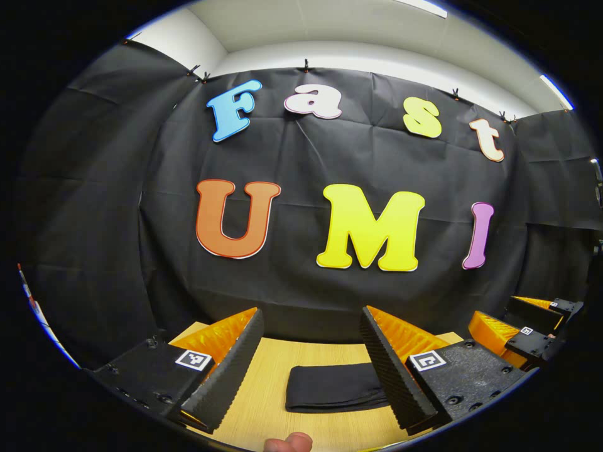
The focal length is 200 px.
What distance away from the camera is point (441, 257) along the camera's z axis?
561 mm

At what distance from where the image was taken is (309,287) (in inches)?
24.27

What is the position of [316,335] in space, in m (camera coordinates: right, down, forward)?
(0.045, 0.442, 0.616)

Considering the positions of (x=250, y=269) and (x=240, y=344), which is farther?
(x=250, y=269)

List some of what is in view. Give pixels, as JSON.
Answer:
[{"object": "bench", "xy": [255, 402]}, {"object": "jeans", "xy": [334, 388]}]

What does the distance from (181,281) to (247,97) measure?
2.930 feet

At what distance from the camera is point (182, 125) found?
0.651 m

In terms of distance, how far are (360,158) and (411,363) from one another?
0.676 metres

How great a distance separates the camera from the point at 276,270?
634 millimetres

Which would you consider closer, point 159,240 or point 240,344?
point 240,344

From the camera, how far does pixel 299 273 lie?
622 mm

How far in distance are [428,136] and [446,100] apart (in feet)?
1.305

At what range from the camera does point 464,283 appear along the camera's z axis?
568 millimetres

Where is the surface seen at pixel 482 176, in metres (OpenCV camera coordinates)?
(0.732, -0.239, 0.550)

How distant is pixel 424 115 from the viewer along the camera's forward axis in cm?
62.1

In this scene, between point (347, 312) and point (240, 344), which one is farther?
point (347, 312)

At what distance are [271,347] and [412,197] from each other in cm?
74.9

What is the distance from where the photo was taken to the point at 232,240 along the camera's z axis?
2.136 ft
